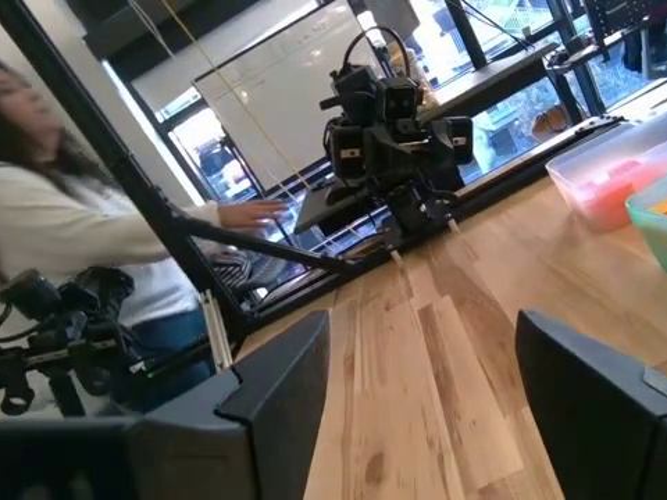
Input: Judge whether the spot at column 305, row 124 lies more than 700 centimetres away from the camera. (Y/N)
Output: N
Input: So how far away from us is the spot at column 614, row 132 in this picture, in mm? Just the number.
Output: 559
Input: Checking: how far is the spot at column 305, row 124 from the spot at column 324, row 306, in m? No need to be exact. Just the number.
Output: 2.72
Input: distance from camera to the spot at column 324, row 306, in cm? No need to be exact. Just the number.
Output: 75
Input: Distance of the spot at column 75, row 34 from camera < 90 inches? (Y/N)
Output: N
